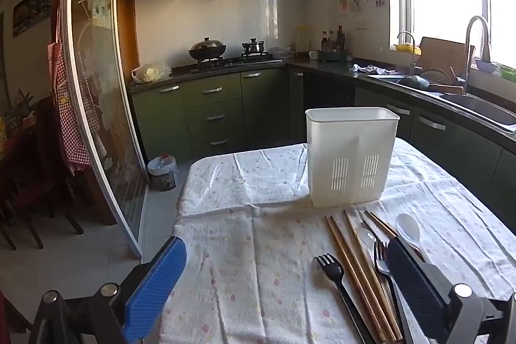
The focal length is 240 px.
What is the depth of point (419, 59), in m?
1.232
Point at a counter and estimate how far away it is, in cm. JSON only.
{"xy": [248, 308], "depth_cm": 25.6}
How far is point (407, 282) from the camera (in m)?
0.082
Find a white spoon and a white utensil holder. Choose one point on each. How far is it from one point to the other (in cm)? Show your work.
White spoon: at (409, 227), depth: about 34.4 cm
White utensil holder: at (352, 156), depth: about 36.7 cm
Difference across the image: about 14.6 cm
Depth difference = 36.7 - 34.4 = 2.3 cm
Straight-line distance = sqrt(difference across the image^2 + depth difference^2) = sqrt(14.6^2 + 2.3^2) = 14.8 cm
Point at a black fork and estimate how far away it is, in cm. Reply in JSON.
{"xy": [345, 304], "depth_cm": 25.3}
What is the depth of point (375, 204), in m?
0.406
